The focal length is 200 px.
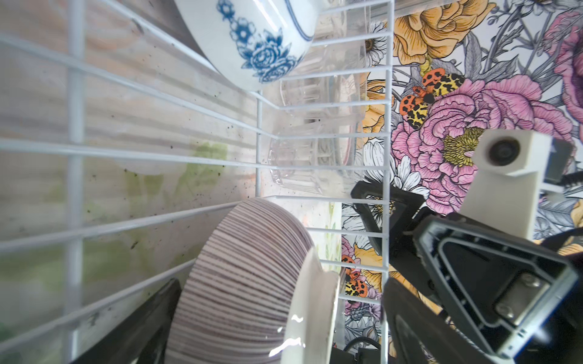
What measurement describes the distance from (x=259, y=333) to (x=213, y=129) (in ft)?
0.397

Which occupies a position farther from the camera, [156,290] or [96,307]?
[156,290]

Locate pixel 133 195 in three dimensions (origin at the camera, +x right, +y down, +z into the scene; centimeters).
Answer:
(-7.6, 1.0, 10.4)

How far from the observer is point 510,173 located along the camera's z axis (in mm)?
150

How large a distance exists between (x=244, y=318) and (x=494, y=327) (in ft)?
0.456

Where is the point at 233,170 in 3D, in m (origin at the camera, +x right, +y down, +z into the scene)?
(-0.042, -0.004, 0.171)

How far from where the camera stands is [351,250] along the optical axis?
686 millimetres

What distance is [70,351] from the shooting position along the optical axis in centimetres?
8.4

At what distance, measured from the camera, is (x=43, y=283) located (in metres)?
0.077

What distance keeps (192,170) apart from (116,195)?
0.144ft

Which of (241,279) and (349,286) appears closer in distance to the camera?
(241,279)

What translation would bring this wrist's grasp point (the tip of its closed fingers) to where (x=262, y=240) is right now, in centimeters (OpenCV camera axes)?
(-1.0, -2.2, 0.4)

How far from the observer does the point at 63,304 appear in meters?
0.081

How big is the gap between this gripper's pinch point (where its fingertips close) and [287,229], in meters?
0.029

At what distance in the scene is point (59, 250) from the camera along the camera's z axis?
0.080m

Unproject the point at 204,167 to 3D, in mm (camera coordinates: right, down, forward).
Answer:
(-56, -5, 143)

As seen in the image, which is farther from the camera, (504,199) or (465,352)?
(504,199)

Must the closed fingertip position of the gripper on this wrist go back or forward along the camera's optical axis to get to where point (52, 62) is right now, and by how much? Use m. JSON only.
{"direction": "back", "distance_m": 0.017}

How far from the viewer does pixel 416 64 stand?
56.6 centimetres

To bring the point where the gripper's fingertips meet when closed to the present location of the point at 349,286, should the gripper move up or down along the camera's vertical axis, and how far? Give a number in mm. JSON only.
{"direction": "down", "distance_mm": 307}

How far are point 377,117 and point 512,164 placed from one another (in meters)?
0.507

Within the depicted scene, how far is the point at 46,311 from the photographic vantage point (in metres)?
0.077

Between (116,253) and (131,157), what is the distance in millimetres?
44

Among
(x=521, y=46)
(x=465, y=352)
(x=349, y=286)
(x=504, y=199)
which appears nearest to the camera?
(x=465, y=352)

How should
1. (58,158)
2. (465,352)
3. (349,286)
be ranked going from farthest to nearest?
(349,286) → (58,158) → (465,352)

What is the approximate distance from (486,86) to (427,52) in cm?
16.2

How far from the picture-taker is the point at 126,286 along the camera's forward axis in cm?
10.1
